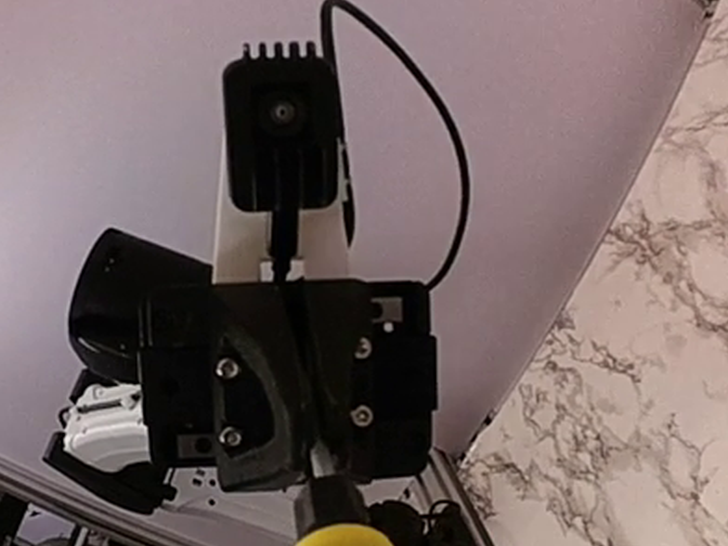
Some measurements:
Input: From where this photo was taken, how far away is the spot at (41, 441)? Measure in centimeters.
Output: about 73.2 centimeters
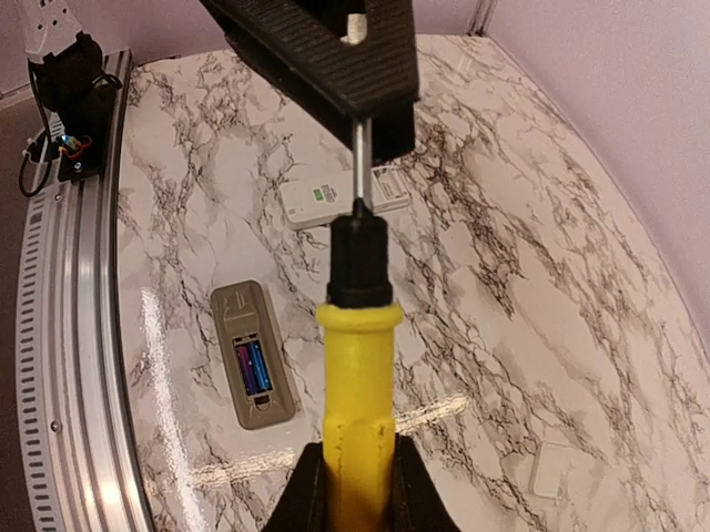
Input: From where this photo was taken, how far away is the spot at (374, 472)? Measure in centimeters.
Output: about 7.8 centimeters
